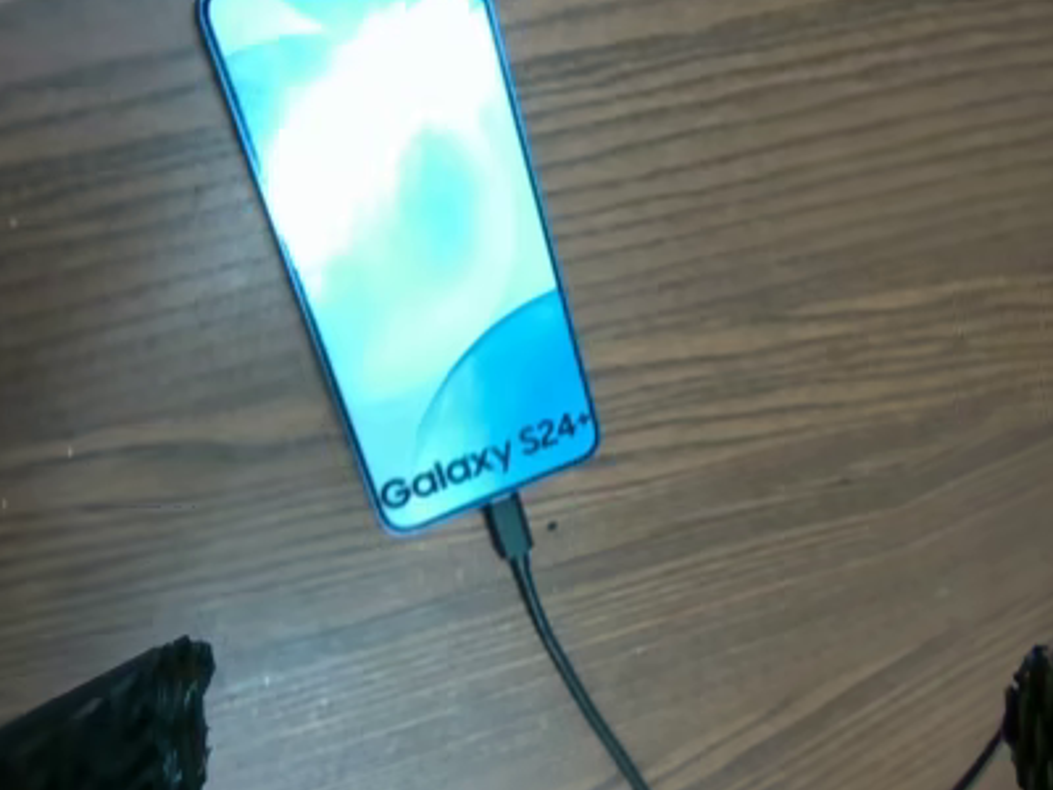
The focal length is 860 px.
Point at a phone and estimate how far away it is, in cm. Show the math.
Location: (356, 48)
Opposite edges: (286, 265), (533, 179)
Size in the image = sqrt((533 - 286)**2 + (265 - 179)**2) = 262 px
Real size ~ 7.4 cm
Distance = focal length * real size / size in the image = 860 * 7.4 / 262 = 24.3 cm
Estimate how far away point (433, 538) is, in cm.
27.2
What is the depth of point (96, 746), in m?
0.08
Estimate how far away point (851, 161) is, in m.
0.32
